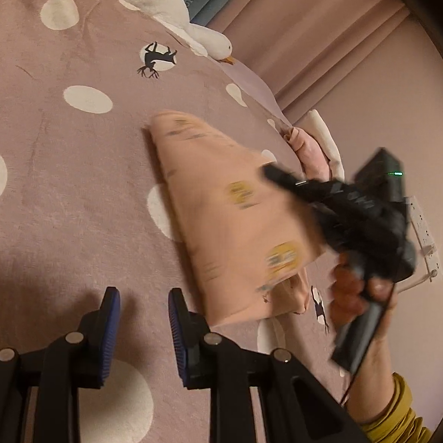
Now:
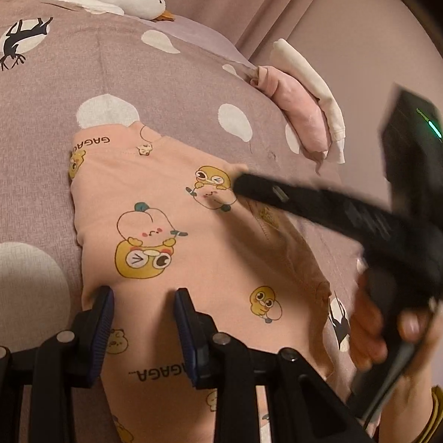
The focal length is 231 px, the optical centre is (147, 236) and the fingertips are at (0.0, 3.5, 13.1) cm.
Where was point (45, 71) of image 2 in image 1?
[176, 93]
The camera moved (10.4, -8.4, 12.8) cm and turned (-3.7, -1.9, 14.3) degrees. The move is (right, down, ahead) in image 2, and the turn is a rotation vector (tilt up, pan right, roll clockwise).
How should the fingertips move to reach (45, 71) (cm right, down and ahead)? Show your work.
Same point in image 1: (176, 93)
Lens distortion: too large to triangulate
Depth by eye ≈ 18.8 cm
Right of the camera ≈ -11.2 cm
Down from the camera ≈ -18.3 cm
From the fingertips = (right, down, depth) − fingertips = (-11.2, -18.3, 18.8) − (0.0, 3.5, 13.1) = (-11.2, -21.8, 5.7) cm
Between the fingers? no
